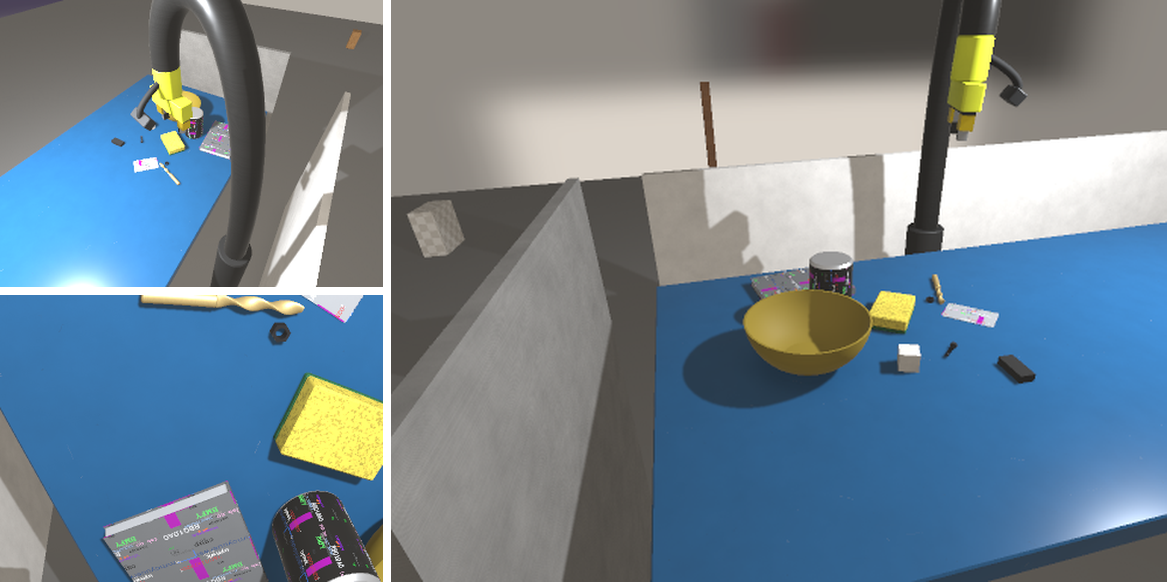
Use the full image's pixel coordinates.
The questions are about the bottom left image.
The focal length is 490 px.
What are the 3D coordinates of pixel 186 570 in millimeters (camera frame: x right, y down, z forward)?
(-3, 127, 457)

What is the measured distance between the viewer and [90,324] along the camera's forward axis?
333 mm

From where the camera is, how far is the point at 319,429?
375 mm

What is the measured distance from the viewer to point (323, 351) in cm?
36.8

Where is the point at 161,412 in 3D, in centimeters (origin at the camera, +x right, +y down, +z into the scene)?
(-2.3, -2.0, 37.9)

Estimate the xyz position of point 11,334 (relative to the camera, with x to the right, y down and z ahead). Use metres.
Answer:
(-0.127, -0.077, 0.327)

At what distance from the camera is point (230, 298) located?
1.073ft

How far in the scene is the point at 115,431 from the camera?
0.382m

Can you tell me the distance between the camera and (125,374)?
357mm

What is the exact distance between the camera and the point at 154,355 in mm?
352

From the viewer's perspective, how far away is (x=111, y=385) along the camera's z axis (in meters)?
0.360

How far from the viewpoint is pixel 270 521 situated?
45.6 cm
